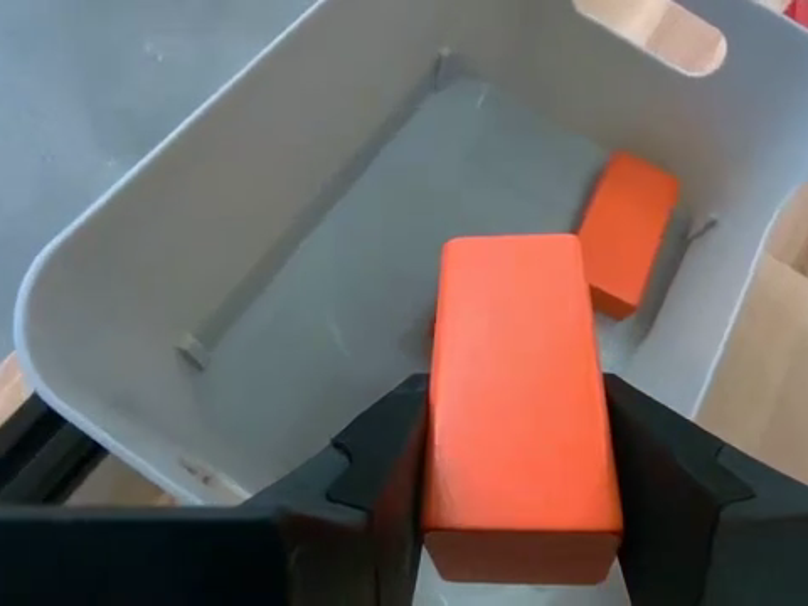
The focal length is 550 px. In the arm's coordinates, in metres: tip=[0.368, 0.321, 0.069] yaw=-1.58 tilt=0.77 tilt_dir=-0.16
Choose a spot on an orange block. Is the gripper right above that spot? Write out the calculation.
Orange block: at (520, 396)
Spot straight below the gripper: (515, 403)
Error right in the image ≈ -0.002 m
Error up in the image ≈ -0.003 m
Image right, in the arm's axes = (cos(yaw), sin(yaw)) = (cos(-1.58), sin(-1.58)) = (-0.009, -1.000)
Image up, in the arm's axes = (-sin(yaw), cos(yaw)) = (1.000, -0.009)
Move = error right × image right + error up × image up = -0.002 × (-0.009, -1.000) + (-0.003) × (1.000, -0.009) = (-0.003, 0.002) m
Target = tip + move = (0.368, 0.321) + (-0.003, 0.002) = (0.365, 0.323) m
Distance to move = √((-0.003)² + 0.002²) = 0.004 m
Lined up (within 0.02 m)? 0.004 < 0.02, so yes
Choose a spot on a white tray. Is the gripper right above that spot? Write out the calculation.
White tray: at (125, 268)
Spot straight below the gripper: (515, 403)
Error right in the image ≈ -0.085 m
Error up in the image ≈ 0.031 m
Image right, in the arm's axes = (cos(yaw), sin(yaw)) = (cos(-1.58), sin(-1.58)) = (-0.009, -1.000)
Image up, in the arm's axes = (-sin(yaw), cos(yaw)) = (1.000, -0.009)
Move = error right × image right + error up × image up = -0.085 × (-0.009, -1.000) + 0.031 × (1.000, -0.009) = (0.032, 0.085) m
Target = tip + move = (0.368, 0.321) + (0.032, 0.085) = (0.400, 0.406) m
Distance to move = √(0.032² + 0.085²) = 0.091 m
Lined up (within 0.02 m)? 0.091 ≥ 0.02, so no
